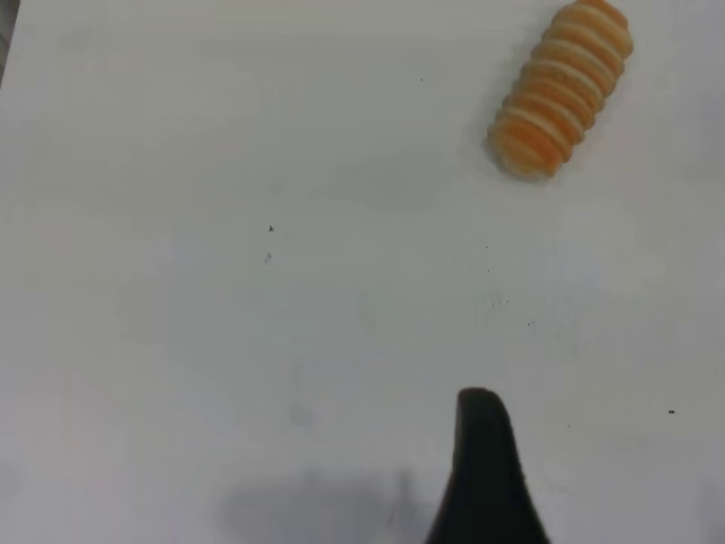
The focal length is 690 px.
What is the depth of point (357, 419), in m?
0.46
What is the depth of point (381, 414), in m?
0.46
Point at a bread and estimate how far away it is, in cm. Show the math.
Position in the image: (574, 67)
Edges: (525, 66), (599, 110)
Span in the image = sqrt((599 - 525)^2 + (110 - 66)^2) = 86 px
Real span ≈ 6.1 cm
Depth = focal length * real span / span in the image = 690 * 6.1 / 86 = 48.9 cm
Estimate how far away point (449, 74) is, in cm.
52.9
